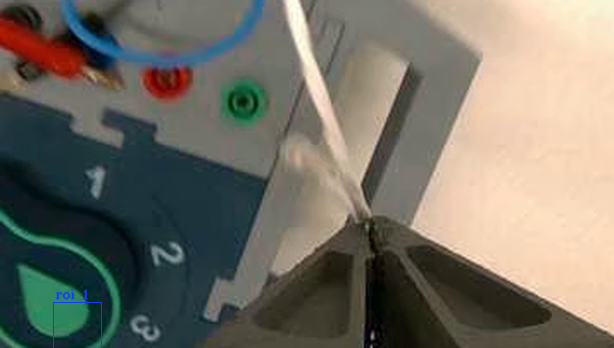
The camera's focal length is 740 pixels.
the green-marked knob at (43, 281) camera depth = 22.1 cm.
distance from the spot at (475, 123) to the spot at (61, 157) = 16.6 cm.
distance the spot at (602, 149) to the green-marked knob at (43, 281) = 22.5 cm.
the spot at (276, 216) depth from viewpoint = 23.6 cm.
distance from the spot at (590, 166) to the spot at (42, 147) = 22.0 cm.
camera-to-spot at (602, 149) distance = 30.8 cm.
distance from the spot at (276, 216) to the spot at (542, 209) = 13.9 cm.
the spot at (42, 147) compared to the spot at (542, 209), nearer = The spot at (42, 147).
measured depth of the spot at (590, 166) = 31.1 cm.
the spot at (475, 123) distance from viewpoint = 30.6 cm.
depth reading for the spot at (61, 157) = 22.9 cm.
